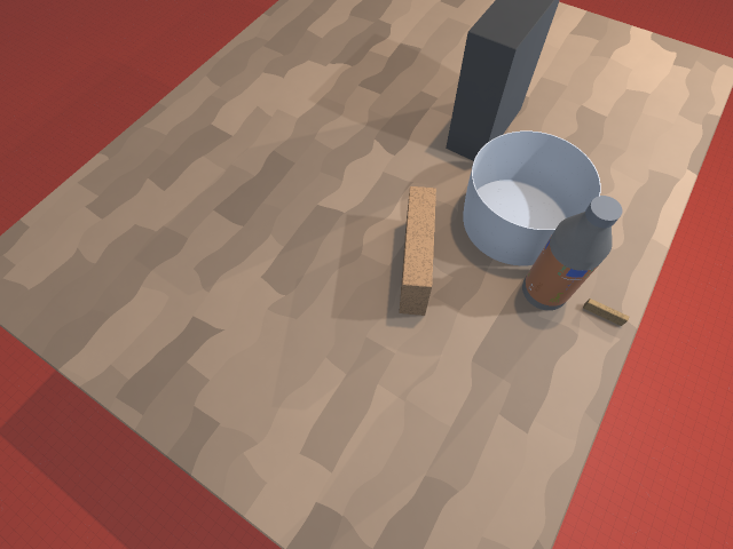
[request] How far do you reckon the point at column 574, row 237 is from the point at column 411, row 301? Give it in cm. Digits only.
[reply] 20
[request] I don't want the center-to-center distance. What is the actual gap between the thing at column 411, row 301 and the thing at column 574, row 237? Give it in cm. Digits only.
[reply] 13
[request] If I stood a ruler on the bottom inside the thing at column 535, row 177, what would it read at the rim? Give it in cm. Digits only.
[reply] 9
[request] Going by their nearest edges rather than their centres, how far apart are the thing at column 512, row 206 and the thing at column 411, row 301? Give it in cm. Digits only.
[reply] 5
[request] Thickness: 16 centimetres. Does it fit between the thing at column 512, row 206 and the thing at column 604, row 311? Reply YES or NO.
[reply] NO
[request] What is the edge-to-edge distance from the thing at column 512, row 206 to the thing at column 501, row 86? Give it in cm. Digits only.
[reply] 3
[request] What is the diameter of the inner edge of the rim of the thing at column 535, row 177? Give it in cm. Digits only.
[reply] 16
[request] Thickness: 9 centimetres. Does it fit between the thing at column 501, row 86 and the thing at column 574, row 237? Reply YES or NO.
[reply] YES
